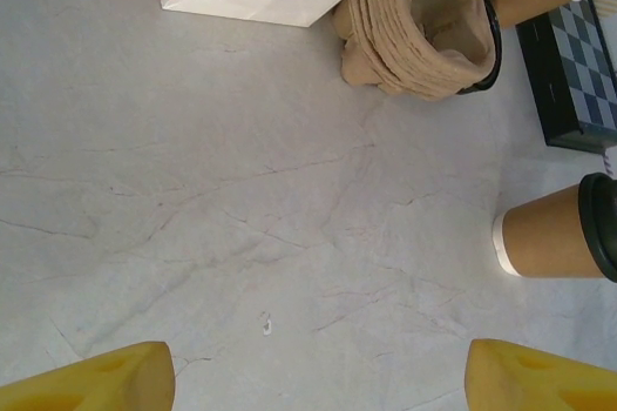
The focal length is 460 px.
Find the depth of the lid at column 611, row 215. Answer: 34.5 centimeters
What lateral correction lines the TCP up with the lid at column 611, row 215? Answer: 22.4 centimeters to the right
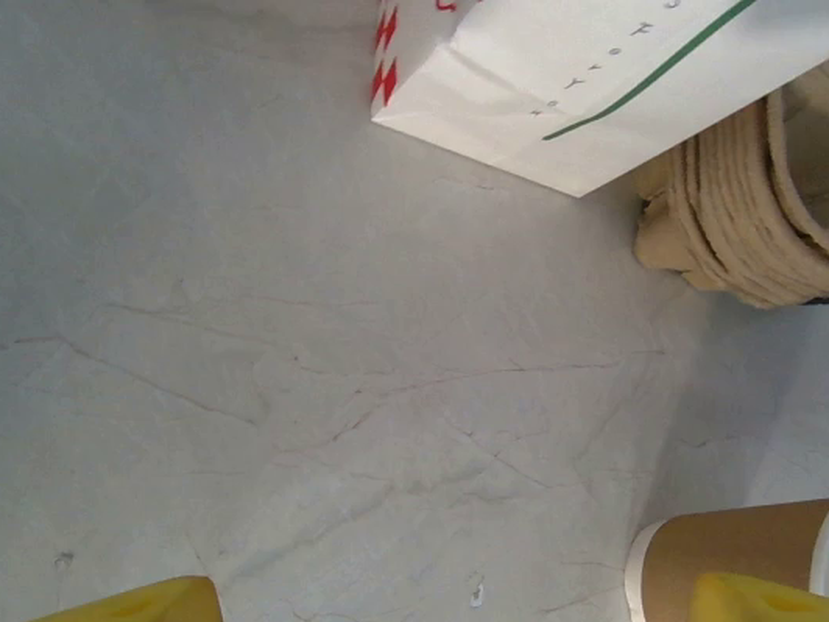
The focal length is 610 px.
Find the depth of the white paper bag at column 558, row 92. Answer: 21.2 centimeters
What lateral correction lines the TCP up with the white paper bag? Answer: 3.8 centimeters to the right
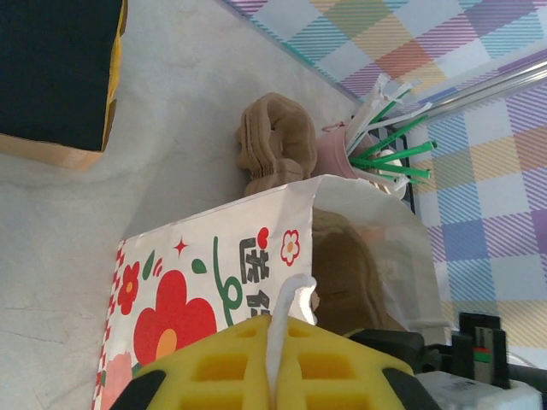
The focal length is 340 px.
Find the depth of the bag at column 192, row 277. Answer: 19.5 centimeters
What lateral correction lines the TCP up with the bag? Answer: 4.5 centimeters to the left
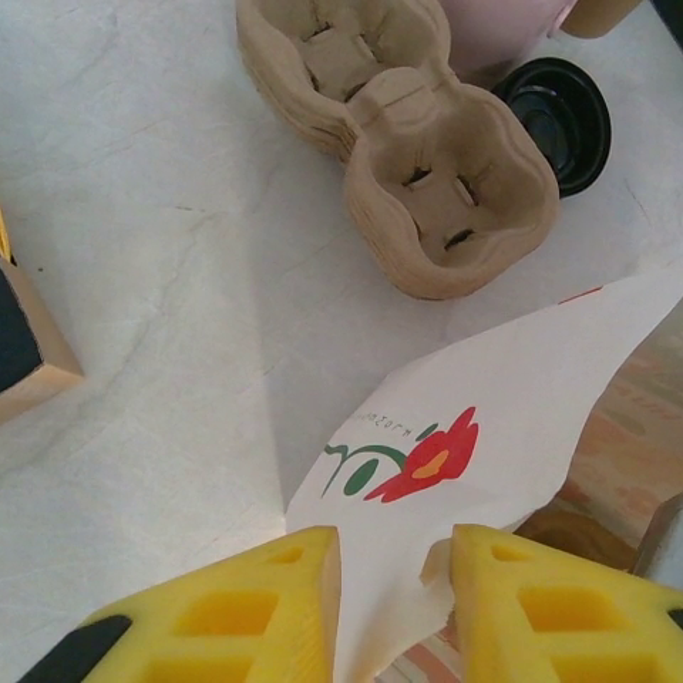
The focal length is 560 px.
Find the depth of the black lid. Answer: 37.9 centimeters
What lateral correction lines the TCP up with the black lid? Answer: 11.0 centimeters to the right
